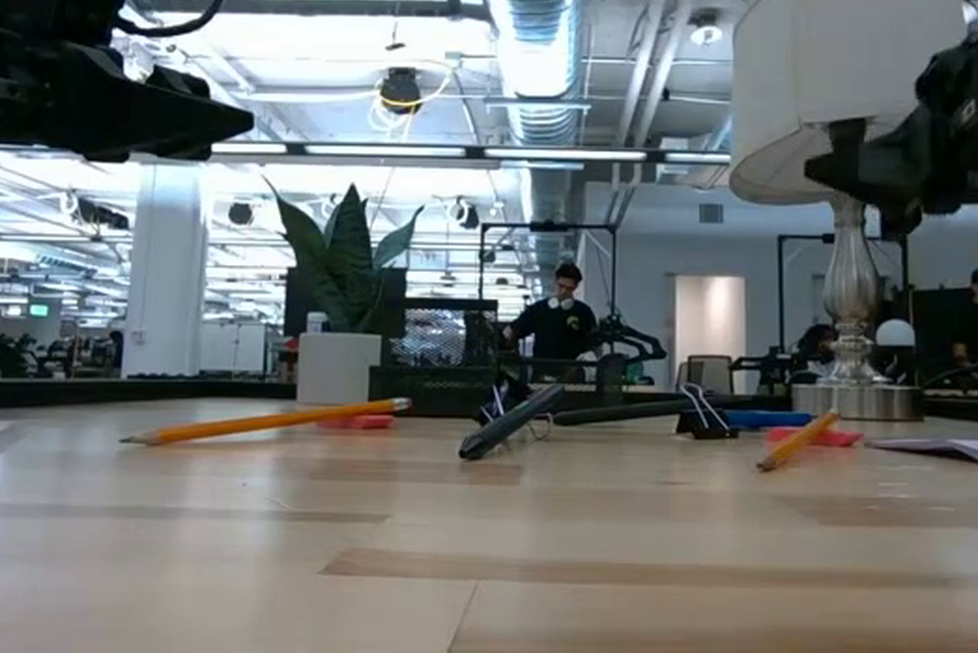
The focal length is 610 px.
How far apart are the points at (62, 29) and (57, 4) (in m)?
0.015
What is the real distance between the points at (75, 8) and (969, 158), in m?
0.532
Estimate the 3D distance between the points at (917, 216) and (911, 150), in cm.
8.4
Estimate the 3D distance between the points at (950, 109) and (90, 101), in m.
0.549
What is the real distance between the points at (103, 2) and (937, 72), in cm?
55.4
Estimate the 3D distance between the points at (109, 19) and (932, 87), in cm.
56.1
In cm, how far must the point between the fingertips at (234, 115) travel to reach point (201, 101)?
2.3
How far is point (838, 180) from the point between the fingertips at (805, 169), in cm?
2.6
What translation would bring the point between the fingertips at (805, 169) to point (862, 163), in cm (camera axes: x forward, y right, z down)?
-2.1, 3.1, 0.1
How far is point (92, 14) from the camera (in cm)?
37.8
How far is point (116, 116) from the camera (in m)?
0.356
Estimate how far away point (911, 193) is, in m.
0.406
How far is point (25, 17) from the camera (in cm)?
34.8
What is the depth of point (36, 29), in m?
0.352
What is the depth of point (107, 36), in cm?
39.5
